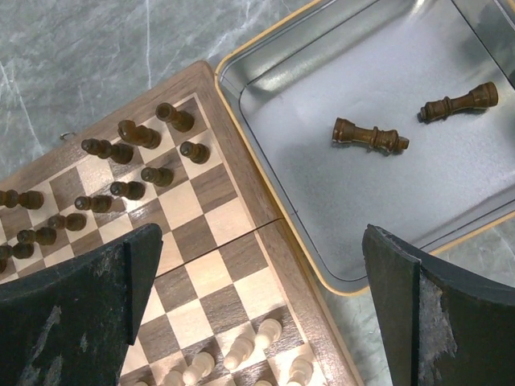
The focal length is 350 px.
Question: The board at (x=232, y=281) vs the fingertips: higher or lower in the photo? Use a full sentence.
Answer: The board at (x=232, y=281) is lower in the photo.

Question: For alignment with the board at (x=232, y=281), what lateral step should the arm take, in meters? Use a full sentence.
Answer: Measured left/right from the fingertips, the board at (x=232, y=281) sits 0.027 m left.

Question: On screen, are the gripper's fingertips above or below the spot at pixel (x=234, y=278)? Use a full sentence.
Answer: In the image, the gripper's fingertips are above the spot at pixel (x=234, y=278).

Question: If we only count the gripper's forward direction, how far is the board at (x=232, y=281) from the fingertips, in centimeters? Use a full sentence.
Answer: The forward distance from the fingertips along the tool axis to the board at (x=232, y=281) is 3.5 cm.

